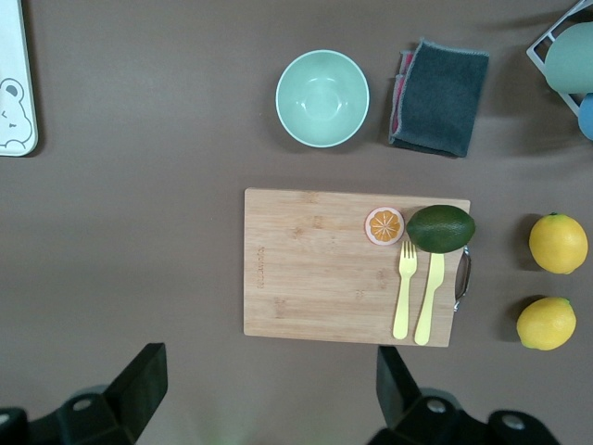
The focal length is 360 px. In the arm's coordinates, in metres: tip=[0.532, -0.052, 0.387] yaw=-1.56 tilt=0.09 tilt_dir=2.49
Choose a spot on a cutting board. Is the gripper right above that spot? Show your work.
Cutting board: pixel (315, 269)
Going straight down, the gripper lands at: (303, 216)
Error right in the image ≈ 0.017 m
Error up in the image ≈ -0.082 m
Image right, in the arm's axes = (cos(yaw), sin(yaw)) = (cos(-1.56), sin(-1.56)) = (0.011, -1.000)
Image up, in the arm's axes = (-sin(yaw), cos(yaw)) = (1.000, 0.011)
Move = error right × image right + error up × image up = 0.017 × (0.011, -1.000) + (-0.082) × (1.000, 0.011) = (-0.082, -0.018) m
New position = tip + move = (0.532, -0.052) + (-0.082, -0.018) = (0.450, -0.070) m
Distance to move = √((-0.082)² + (-0.018)²) = 0.084 m
Lined up (within 0.02 m)? 0.084 ≥ 0.02, so no
